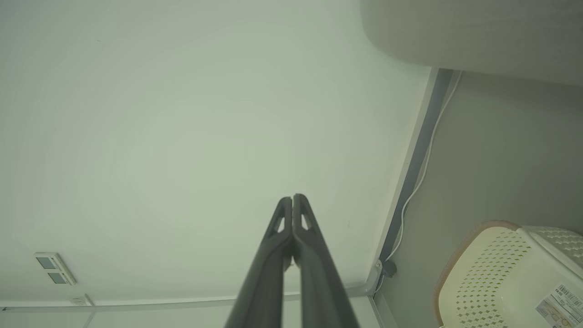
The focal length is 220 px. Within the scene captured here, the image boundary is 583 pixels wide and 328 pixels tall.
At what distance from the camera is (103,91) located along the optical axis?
1.743ft

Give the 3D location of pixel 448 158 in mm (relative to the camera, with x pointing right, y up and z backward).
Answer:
(450, 65, -632)

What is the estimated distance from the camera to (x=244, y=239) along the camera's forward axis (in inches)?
32.65

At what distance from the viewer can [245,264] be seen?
878 mm

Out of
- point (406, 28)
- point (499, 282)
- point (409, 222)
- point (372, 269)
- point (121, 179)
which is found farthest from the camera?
point (372, 269)

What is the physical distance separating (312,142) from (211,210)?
1.311 ft

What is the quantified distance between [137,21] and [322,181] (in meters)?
0.622

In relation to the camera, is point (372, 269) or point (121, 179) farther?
point (372, 269)

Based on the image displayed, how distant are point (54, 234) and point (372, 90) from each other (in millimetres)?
1104

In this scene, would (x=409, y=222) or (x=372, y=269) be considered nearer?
(x=409, y=222)

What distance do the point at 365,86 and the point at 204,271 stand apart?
0.867 meters

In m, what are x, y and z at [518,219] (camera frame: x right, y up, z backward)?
(0.469, -0.080, -0.443)

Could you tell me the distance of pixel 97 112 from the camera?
553 mm

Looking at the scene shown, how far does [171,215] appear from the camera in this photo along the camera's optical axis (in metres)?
0.737

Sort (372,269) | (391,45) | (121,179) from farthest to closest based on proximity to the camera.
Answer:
1. (372,269)
2. (121,179)
3. (391,45)

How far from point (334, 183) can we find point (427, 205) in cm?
30.5

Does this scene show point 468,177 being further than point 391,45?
Yes

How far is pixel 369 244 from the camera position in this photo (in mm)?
928

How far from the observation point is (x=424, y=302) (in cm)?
73.9

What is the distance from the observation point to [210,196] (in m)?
0.719

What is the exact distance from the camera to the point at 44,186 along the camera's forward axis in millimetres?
628

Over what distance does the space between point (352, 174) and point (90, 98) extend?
751 millimetres

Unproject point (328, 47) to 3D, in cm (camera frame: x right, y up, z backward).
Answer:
(9.3, 33.2, -55.2)
